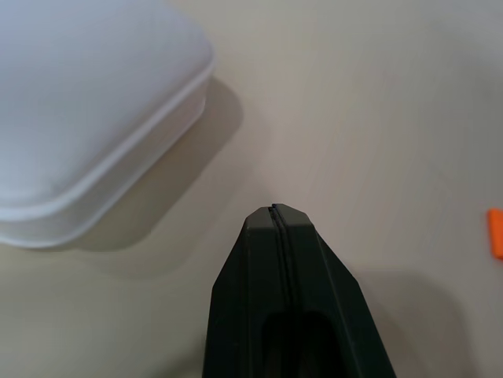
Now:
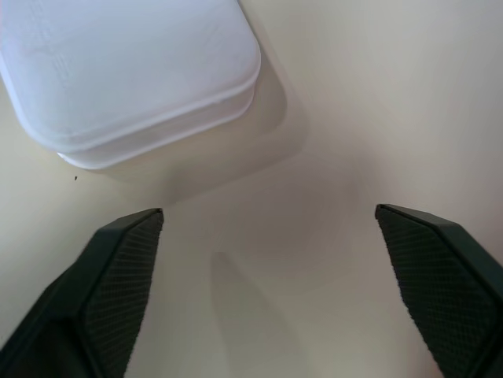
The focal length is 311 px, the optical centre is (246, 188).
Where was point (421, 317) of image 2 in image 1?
on the gripper
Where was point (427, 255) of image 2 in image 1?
on the gripper
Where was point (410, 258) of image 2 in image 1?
on the gripper
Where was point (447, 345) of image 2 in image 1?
on the gripper
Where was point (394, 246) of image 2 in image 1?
on the gripper
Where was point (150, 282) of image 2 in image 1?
on the gripper
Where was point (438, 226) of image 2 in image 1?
on the gripper
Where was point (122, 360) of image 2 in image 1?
on the gripper
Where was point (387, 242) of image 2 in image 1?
on the gripper
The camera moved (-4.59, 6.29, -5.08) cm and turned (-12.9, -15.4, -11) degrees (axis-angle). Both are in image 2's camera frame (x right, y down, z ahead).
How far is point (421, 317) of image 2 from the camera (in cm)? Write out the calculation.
Same point in image 1: it moves with the camera, so can't triangulate
Depth: about 7.6 cm
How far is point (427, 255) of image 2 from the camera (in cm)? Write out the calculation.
Same point in image 1: it moves with the camera, so can't triangulate
Depth: about 7.3 cm
